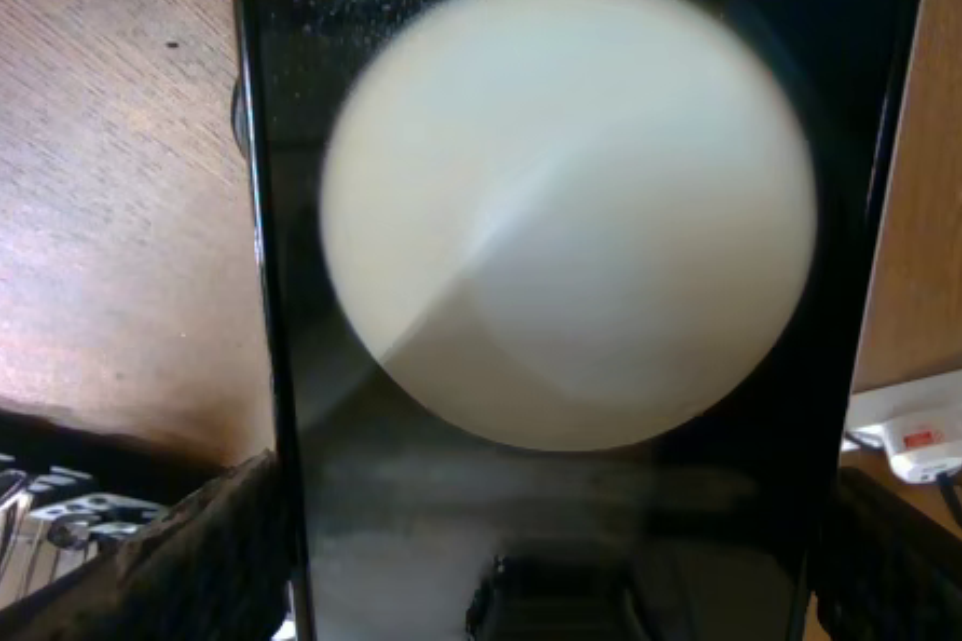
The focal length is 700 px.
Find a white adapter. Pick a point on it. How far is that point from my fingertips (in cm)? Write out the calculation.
Where the fingertips would meet: at (559, 501), depth ≈ 9.5 cm
White adapter: at (906, 417), depth ≈ 46.8 cm
Ahead = object depth - fingertip depth = 46.8 - 9.5 = 37.3 cm
Right of the fingertips ≈ 23.0 cm
Down from the fingertips ≈ 7.6 cm
Distance = sqrt(ahead^2 + right^2 + down^2) = sqrt(37.3^2 + 23.0^2 + 7.6^2) = 44.5 cm
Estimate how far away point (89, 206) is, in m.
0.240
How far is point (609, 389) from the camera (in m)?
0.084
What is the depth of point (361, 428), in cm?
8.7
